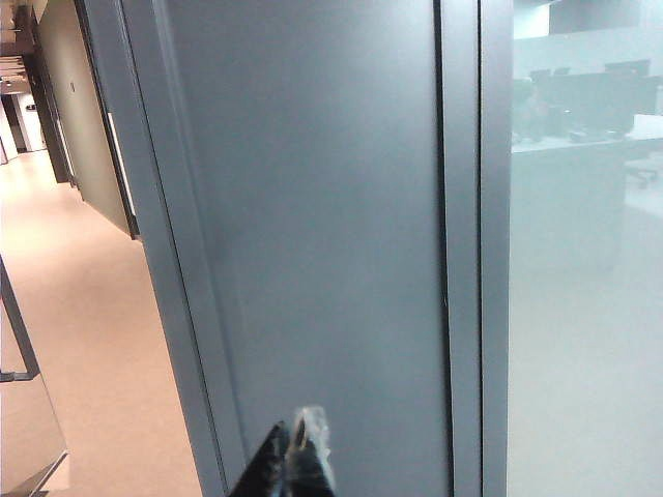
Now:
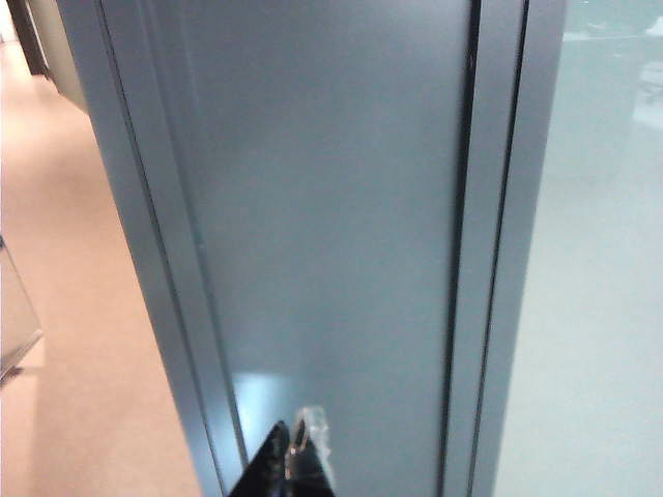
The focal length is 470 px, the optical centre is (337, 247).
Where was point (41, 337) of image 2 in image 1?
[66, 456]
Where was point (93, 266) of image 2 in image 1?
[116, 378]
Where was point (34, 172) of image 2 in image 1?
[59, 281]
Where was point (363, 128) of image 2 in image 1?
[371, 350]
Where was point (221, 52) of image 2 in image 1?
[267, 307]
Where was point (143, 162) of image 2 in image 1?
[208, 383]
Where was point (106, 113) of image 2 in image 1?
[183, 354]
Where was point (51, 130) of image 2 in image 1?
[75, 238]
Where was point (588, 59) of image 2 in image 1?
[537, 290]
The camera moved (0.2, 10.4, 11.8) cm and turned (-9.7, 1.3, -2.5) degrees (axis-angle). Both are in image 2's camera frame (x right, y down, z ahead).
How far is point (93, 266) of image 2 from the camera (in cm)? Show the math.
Match in image 1: (116, 378)
Lens distortion: small
Without the rotation = (116, 378) rotated by (9.7, -1.3, 2.5) degrees = (106, 287)
Parallax in y = 287 - 266 = 21 px
Pixels from centre = 287 - 247 = 40 px
Depth = (focal length × move down - pixels from centre × move ahead) / parallax = (470 × 10.4 - 40 × 11.8) / 21 = (4888 - 472) / 21 = 4416 / 21 = 210.3 cm
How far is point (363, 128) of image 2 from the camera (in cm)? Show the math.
Match in image 1: (371, 350)
Lens distortion: small
Without the rotation = (371, 350) rotated by (9.7, -1.3, 2.5) degrees = (357, 270)
Parallax in y = 270 - 128 = 142 px
Pixels from centre = 270 - 247 = 23 px
Depth = (focal length × move down - pixels from centre × move ahead) / parallax = (470 × 10.4 - 23 × 11.8) / 142 = (4888 - 271.4) / 142 = 4616.6 / 142 = 32.5 cm
